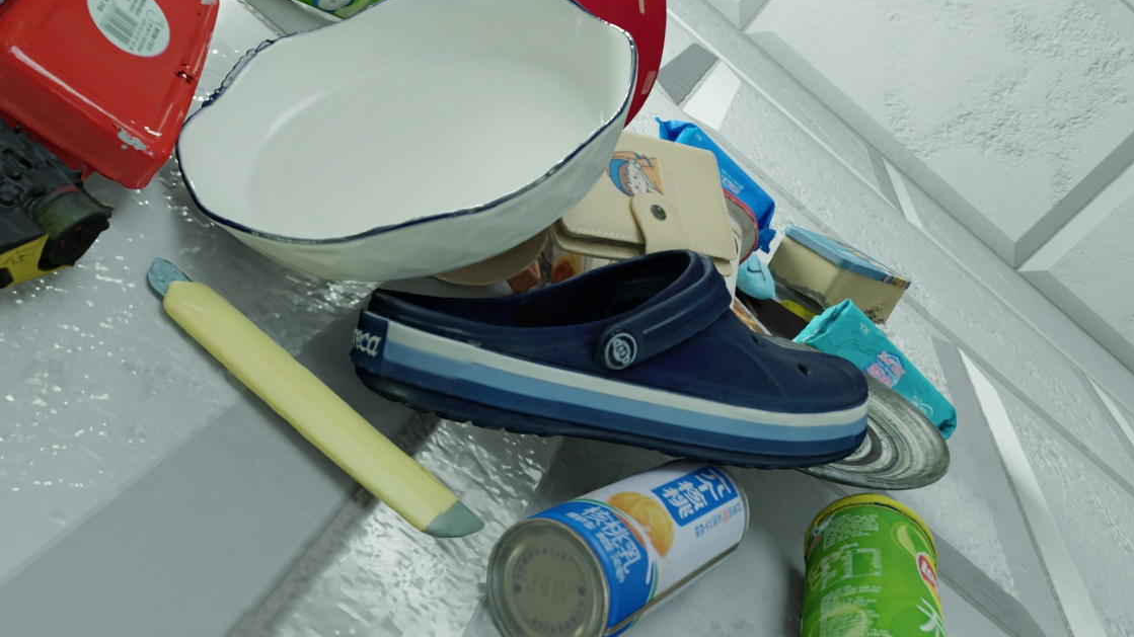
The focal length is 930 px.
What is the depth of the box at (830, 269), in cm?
93.7
